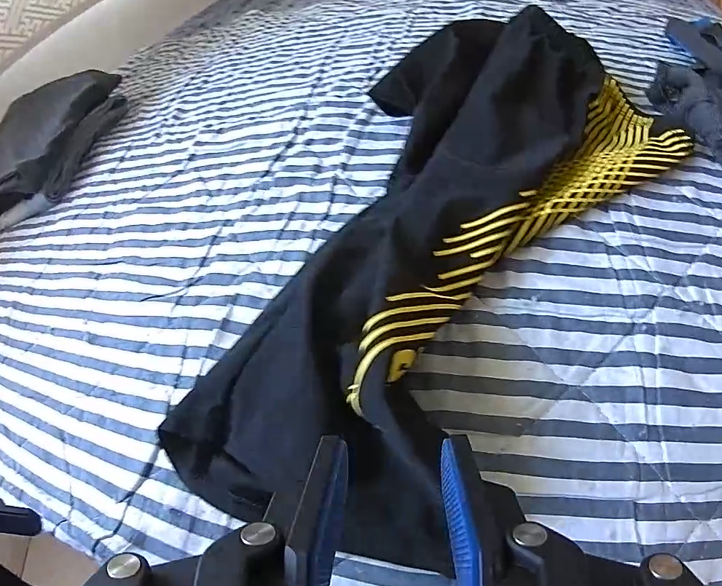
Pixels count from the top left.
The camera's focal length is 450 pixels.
[request] Hey, which is nearer the camera, pixel <236, 9> or pixel <393, 213>? Format: JSON
[reply] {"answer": "pixel <393, 213>"}
[request] How far from the camera would you say the garment at <464, 207> is, in cm? Round it. Format: JSON
[reply] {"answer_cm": 26}
[request] Quick one: depth of pixel <446, 413>, in cm? Round it. Format: JSON
[reply] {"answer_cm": 21}
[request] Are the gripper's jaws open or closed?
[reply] Open
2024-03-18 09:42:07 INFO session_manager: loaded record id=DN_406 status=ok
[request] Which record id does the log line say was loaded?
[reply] DN_406
[request] distance from camera to pixel <543, 247>, in cm? Round it. Format: JSON
[reply] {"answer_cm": 26}
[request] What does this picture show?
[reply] A two-fingered gripper is positioned over a black garment with yellow line patterns, lying on a striped quilted bed cover with other dark cloth items near the edges.
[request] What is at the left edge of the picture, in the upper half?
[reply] It is a dark piece of folded fabric, probably clothing.
